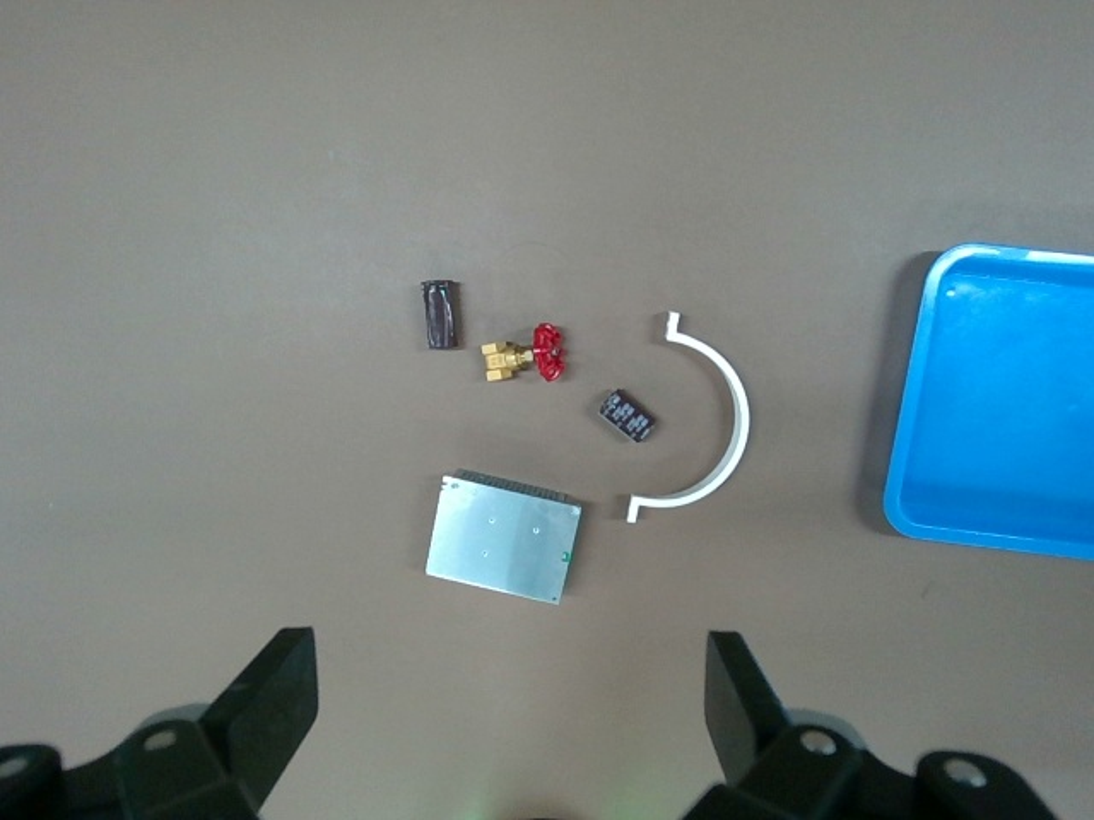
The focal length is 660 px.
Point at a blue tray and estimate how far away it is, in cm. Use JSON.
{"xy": [1000, 393], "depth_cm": 60.3}
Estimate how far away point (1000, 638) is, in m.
0.639
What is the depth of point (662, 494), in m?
0.638
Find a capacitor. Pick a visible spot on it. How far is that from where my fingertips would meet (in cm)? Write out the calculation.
Where the fingertips would meet: pixel (510, 667), depth ≈ 16.4 cm
Capacitor: pixel (441, 316), depth ≈ 60.2 cm
Forward = object depth - fingertip depth = 60.2 - 16.4 = 43.8 cm
Right of the fingertips ≈ -9.0 cm
Down from the fingertips ≈ -15.3 cm
Straight-line distance = sqrt(forward^2 + right^2 + down^2) = sqrt(43.8^2 + (-9.0)^2 + (-15.3)^2) = 47.3 cm
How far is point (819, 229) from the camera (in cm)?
59.3
